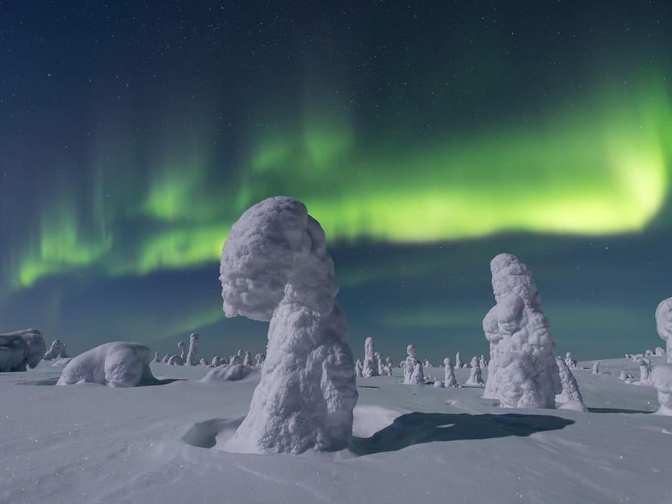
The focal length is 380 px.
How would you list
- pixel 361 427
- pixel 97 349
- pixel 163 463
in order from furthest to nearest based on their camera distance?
pixel 97 349, pixel 361 427, pixel 163 463

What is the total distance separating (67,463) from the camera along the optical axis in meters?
4.54

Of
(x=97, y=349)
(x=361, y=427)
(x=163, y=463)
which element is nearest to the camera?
(x=163, y=463)

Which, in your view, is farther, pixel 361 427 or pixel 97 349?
pixel 97 349

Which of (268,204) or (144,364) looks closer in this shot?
(268,204)

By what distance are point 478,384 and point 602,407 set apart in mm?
14824

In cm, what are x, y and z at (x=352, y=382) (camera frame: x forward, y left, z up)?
(557, -24, -191)

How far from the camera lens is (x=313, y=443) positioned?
5.13 m

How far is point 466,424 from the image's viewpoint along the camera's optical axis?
6840mm

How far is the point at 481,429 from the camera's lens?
6417 mm

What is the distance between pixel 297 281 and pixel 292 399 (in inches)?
67.0

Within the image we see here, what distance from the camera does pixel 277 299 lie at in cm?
579

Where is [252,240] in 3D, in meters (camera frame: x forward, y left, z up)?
(5.44, 1.20, 0.16)

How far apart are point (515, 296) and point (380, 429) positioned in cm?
754

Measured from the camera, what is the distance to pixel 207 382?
14.4 metres

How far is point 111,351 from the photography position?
13.2 metres

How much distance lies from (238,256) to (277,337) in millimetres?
1350

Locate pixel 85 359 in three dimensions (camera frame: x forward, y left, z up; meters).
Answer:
(12.62, 8.44, -3.62)

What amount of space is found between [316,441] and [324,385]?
723 mm

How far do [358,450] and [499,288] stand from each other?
9532 mm

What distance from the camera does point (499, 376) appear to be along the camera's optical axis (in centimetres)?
1200

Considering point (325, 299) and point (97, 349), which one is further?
point (97, 349)

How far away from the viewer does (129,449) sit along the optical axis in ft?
16.8
